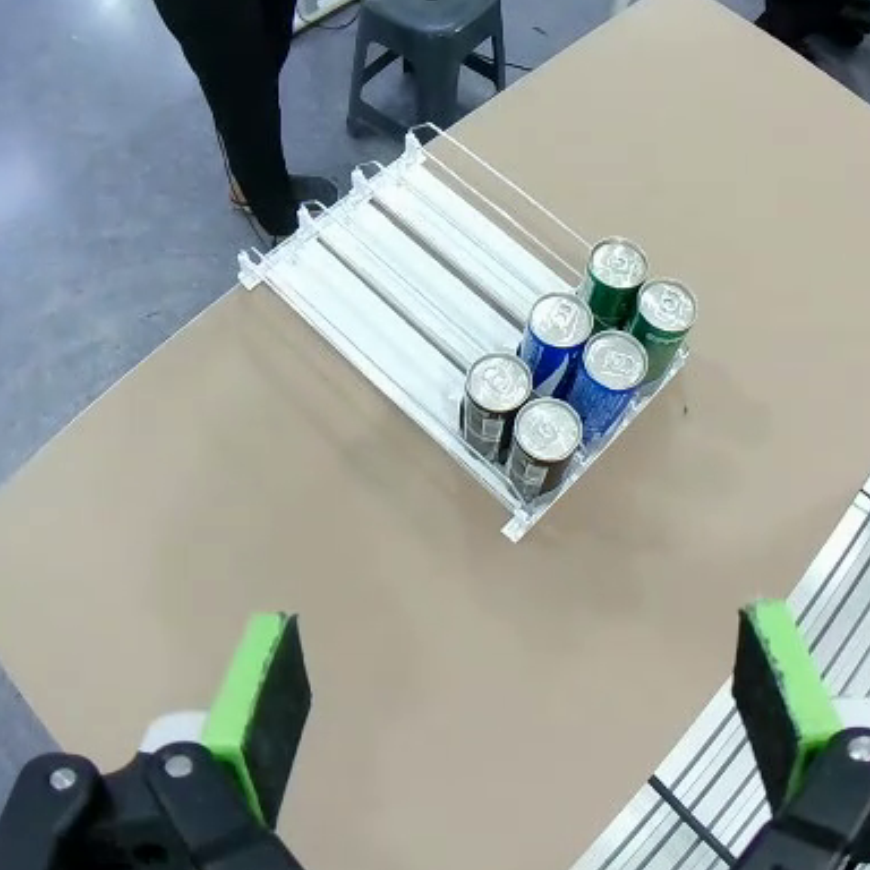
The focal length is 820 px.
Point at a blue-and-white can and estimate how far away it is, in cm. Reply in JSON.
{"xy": [560, 322], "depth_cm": 63.8}
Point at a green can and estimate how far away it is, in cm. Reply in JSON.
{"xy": [662, 322], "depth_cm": 64.9}
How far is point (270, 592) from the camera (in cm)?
65.4
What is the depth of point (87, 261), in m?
1.758
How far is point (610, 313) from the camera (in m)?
0.694
